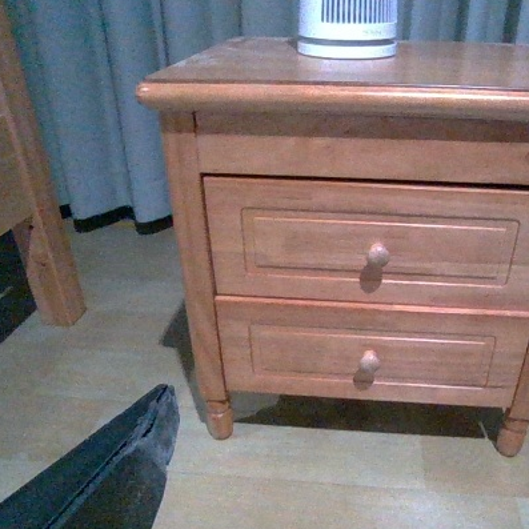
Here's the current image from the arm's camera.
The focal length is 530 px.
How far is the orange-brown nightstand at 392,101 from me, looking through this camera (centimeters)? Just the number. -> 46.8
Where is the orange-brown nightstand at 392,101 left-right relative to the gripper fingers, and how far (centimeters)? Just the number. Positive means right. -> 3.9
